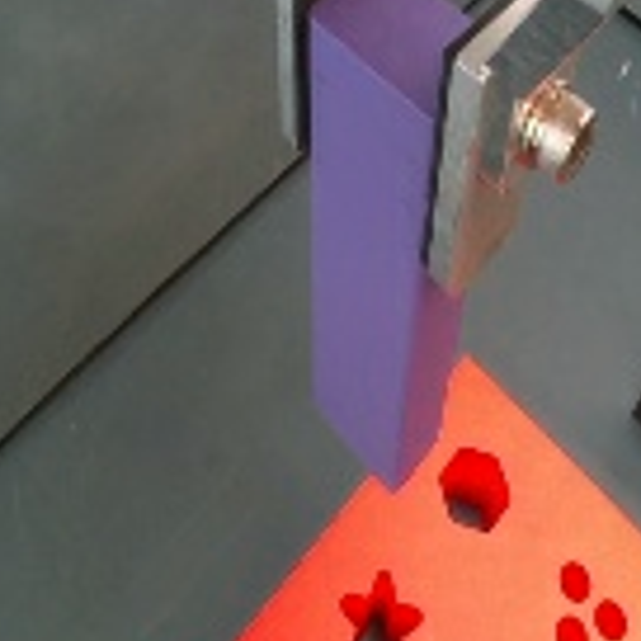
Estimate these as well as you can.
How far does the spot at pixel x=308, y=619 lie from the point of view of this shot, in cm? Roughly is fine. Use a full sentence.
The estimated depth of the spot at pixel x=308, y=619 from the camera is 33 cm.
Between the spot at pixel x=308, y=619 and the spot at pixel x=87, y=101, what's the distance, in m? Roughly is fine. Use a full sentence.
The vector from the spot at pixel x=308, y=619 to the spot at pixel x=87, y=101 has a length of 0.25 m.
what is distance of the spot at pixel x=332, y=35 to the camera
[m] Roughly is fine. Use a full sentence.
The camera is separated from the spot at pixel x=332, y=35 by 0.14 m.
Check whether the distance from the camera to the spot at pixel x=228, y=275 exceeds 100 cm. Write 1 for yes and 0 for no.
0
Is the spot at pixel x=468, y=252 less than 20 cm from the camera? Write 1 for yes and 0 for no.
1
